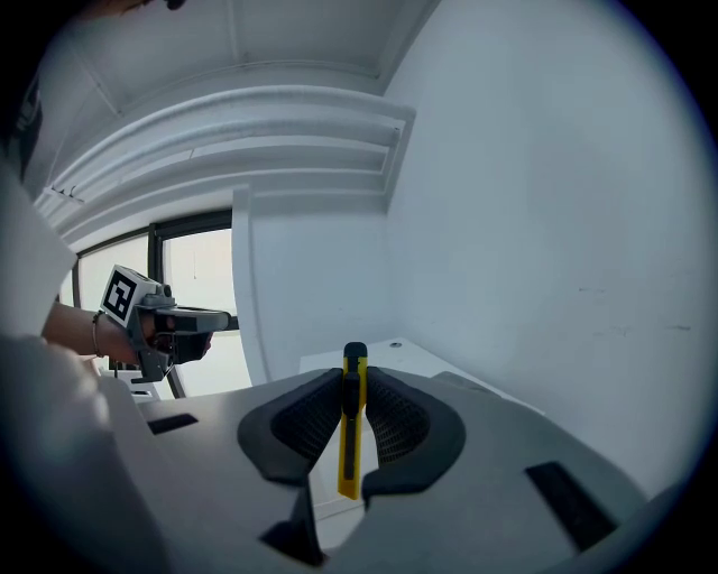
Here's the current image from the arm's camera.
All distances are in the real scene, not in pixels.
est. distance pixel (215, 178) to pixel (485, 314) ... 1689 mm
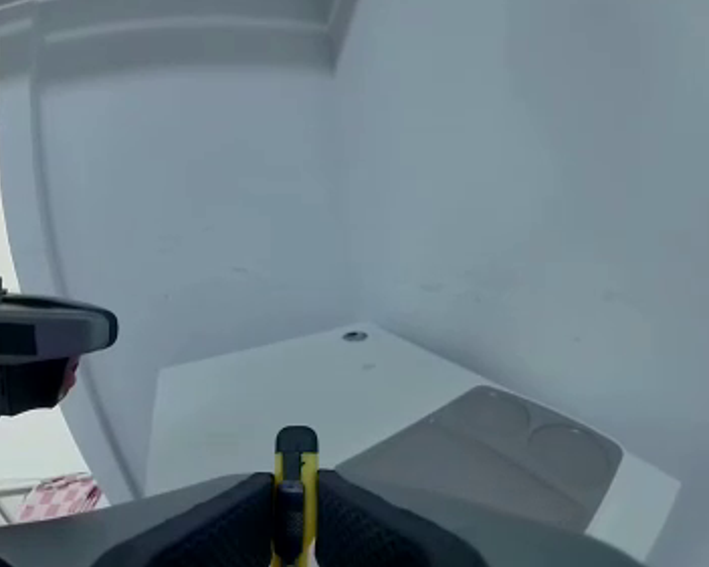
est. distance pixel (196, 79) to pixel (245, 323) ... 773 mm
